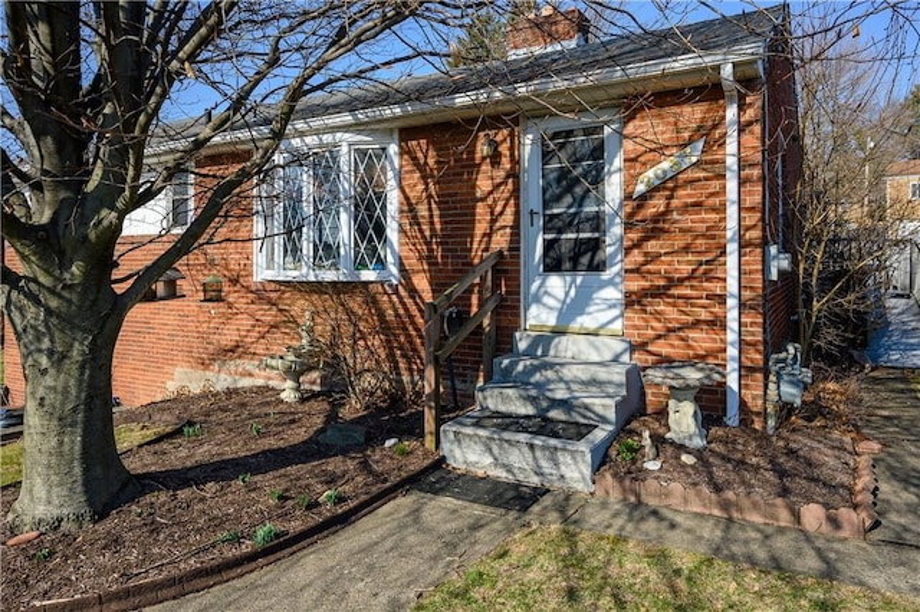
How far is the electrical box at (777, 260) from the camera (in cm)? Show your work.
Endpoints: (774, 244), (774, 281)
True size ≈ 34.0 cm
Size in pixels = 281 - 244 = 37 px
Focal length ≈ 630 px
Depth = focal length · true size / size in pixels = 630 · 34.0 / 37 = 578.9 cm
